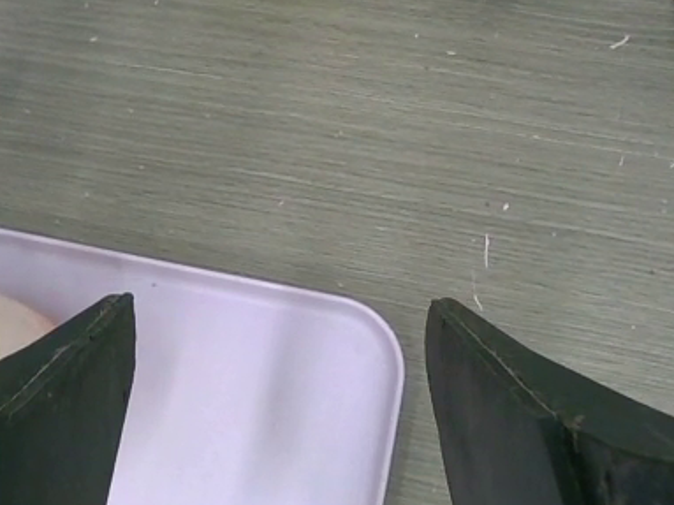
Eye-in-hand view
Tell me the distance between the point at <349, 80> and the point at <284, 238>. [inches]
approx 3.8 in

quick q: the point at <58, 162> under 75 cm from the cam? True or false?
true

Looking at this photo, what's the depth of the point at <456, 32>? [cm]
I'd estimate 37.9 cm.

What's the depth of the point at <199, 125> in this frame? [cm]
It's 37.2 cm away.

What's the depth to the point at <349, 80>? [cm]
Roughly 37.5 cm.

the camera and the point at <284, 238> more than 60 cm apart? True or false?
false

